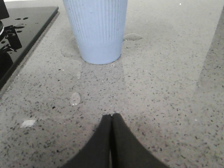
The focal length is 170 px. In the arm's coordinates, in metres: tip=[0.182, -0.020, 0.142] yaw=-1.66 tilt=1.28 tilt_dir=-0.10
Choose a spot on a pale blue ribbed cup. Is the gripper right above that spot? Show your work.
Pale blue ribbed cup: at (98, 31)
Where the gripper would land: (114, 155)
Error right in the image ~ -0.017 m
Error up in the image ~ 0.109 m
Image right, in the arm's axes = (cos(yaw), sin(yaw)) = (cos(-1.66), sin(-1.66)) = (-0.089, -0.996)
Image up, in the arm's axes = (-sin(yaw), cos(yaw)) = (0.996, -0.089)
Move = error right * image right + error up * image up = -0.017 * (-0.089, -0.996) + 0.109 * (0.996, -0.089) = (0.110, 0.007) m
Goal = tip + move = (0.182, -0.020) + (0.110, 0.007) = (0.292, -0.013) m
Distance to move = sqrt(0.110**2 + 0.007**2) = 0.110 m
Lined up (within 0.02 m)? 0.110 >= 0.02, so no
